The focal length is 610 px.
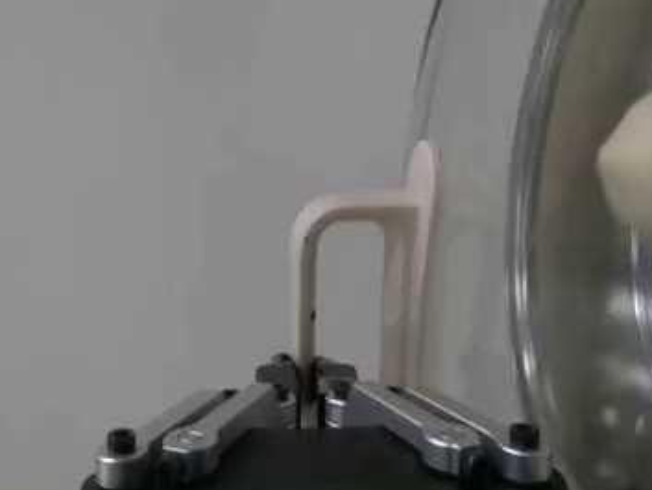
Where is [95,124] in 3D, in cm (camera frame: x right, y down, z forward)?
(-20.8, -10.8, 52.7)

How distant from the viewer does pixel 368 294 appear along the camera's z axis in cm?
56.2

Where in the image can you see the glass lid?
(543, 159)

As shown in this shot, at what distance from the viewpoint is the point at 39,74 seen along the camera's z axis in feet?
1.702

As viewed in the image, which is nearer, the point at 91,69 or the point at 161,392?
the point at 91,69

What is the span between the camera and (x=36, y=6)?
1.672 feet

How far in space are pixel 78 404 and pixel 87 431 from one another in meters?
0.029

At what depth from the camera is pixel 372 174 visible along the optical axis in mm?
544

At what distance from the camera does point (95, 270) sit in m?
0.548

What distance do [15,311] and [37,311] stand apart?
2.2 centimetres

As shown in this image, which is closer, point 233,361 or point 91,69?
point 91,69

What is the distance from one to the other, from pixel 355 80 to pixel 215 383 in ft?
0.997

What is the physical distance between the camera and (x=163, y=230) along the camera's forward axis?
0.543 metres

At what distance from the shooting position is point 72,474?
0.576m

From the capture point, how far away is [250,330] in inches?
22.13

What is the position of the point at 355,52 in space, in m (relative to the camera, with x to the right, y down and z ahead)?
(0.024, -0.165, 0.526)

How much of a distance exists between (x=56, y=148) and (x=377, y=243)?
0.994ft
